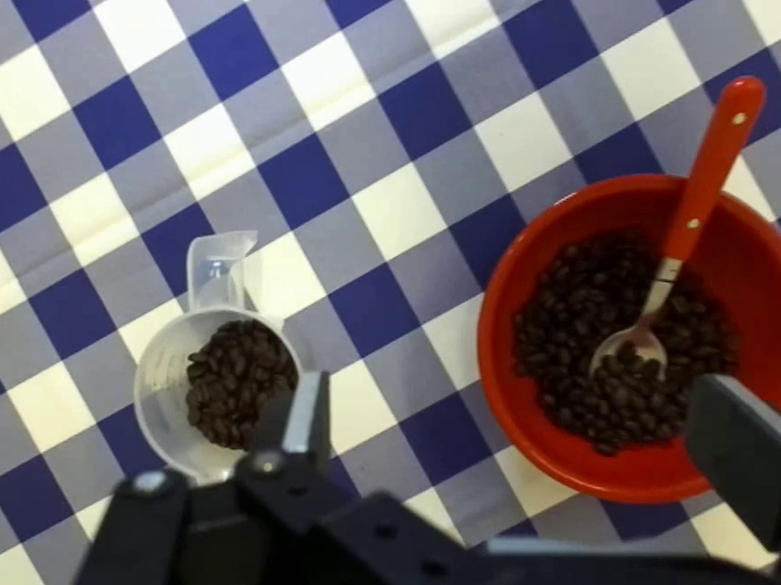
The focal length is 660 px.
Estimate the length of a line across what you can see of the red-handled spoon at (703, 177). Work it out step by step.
Physical size ≈ 14.7 cm
Edge pixels: (633, 353), (744, 77)
Apparent size = √((744 - 633)² + (353 - 77)²) = 297 px
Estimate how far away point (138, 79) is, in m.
0.39
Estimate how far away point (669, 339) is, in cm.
35.8
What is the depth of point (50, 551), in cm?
41.0
